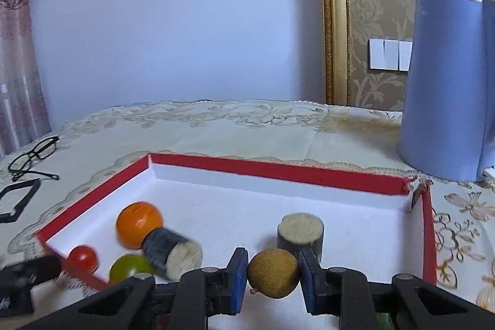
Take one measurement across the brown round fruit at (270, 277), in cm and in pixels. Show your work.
Real span ~ 2.1 cm
Endpoints: (263, 293), (284, 250)
Apparent span = sqrt((284 - 263)**2 + (293 - 250)**2) = 48 px
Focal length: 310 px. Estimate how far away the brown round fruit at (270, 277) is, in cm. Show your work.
Depth = focal length * real span / apparent span = 310 * 2.1 / 48 = 13.6 cm
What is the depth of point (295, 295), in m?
0.207
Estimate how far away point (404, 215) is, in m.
0.274
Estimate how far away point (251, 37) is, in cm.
90.5
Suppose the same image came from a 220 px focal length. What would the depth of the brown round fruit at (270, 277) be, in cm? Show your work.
Depth = focal length * real span / apparent span = 220 * 2.1 / 48 = 9.6 cm
